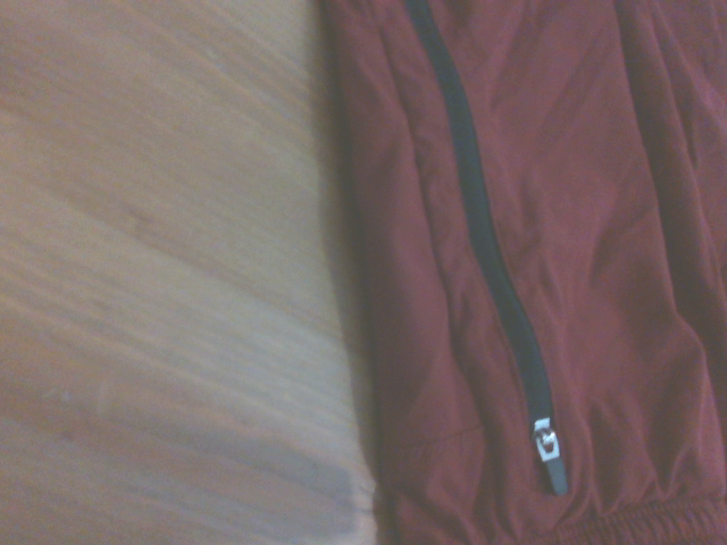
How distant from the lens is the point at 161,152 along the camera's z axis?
165 mm

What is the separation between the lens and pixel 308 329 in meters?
0.179

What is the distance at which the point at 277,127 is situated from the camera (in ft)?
0.610

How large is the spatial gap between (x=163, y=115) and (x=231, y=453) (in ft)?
0.269

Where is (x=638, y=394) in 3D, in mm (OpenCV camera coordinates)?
(91, 40, 229)

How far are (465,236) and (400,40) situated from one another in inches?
2.43

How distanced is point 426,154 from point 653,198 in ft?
0.360

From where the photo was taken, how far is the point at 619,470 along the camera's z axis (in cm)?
21.3

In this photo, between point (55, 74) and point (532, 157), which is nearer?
point (55, 74)

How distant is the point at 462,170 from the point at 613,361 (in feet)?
0.281

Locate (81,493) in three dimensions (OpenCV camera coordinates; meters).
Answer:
(-0.056, 0.044, 0.139)

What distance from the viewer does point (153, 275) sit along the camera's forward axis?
6.19 inches

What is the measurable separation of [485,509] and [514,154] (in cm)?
11.2

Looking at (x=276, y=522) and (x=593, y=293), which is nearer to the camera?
(x=276, y=522)

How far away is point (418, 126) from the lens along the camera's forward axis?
19.9 centimetres

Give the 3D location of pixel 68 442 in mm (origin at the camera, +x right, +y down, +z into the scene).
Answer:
(-59, 34, 140)

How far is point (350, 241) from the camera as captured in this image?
19.3 cm

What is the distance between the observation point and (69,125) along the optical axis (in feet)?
0.503

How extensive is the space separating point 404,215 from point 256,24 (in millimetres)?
66

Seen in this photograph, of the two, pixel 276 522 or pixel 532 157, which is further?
pixel 532 157

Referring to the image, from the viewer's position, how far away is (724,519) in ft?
0.735
